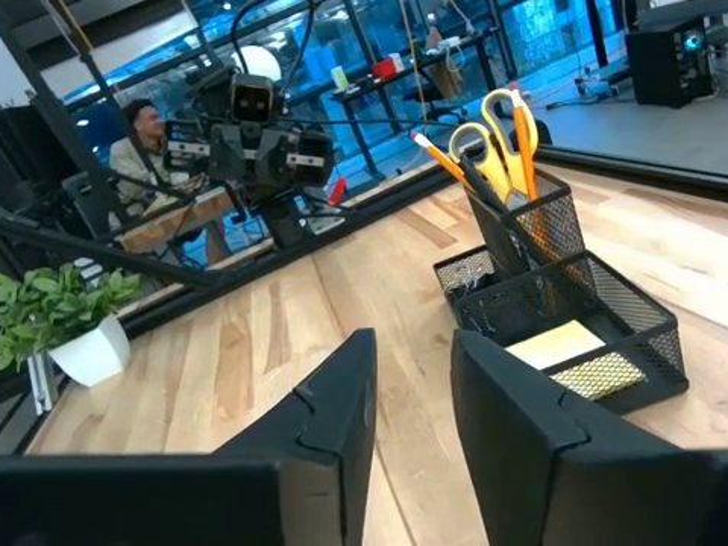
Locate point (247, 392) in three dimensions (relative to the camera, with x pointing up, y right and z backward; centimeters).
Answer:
(-11.2, -10.9, -46.9)

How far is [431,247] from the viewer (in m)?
0.591

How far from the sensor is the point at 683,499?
0.040 meters

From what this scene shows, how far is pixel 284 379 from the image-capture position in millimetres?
461

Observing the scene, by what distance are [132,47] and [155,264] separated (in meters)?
4.508

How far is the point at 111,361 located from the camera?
628 millimetres

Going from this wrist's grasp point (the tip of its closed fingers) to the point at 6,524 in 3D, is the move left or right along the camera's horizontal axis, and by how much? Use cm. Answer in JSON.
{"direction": "left", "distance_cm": 3.8}

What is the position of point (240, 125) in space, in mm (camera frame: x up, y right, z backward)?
(167, -140, -563)

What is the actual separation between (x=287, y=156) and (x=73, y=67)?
4.678m

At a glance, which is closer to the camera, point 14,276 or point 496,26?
point 14,276

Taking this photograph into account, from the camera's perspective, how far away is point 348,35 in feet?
14.444

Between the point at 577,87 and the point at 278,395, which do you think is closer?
the point at 278,395

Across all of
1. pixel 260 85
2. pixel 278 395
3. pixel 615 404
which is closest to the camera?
pixel 615 404

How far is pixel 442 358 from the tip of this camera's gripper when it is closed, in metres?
0.294

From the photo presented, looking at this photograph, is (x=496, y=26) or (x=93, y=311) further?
(x=496, y=26)

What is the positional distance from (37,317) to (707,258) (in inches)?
26.24

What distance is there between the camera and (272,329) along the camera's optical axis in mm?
571

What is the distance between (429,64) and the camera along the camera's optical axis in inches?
177.54

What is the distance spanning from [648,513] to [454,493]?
257 millimetres

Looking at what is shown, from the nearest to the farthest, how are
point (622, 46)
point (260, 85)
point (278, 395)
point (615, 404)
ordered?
point (615, 404)
point (278, 395)
point (260, 85)
point (622, 46)

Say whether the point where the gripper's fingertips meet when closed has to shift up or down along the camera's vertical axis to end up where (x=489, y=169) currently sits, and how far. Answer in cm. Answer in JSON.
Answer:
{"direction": "up", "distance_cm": 10.5}

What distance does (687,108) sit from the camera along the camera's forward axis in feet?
10.427

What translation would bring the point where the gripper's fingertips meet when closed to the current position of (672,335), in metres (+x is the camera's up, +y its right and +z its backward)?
(-0.015, 0.151, -0.149)

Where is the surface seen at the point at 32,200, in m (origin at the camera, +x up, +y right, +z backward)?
(0.232, -1.067, -1.609)

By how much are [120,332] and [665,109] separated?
3773 millimetres

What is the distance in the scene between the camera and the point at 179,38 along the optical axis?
173.62 inches

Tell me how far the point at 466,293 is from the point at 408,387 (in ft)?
0.363
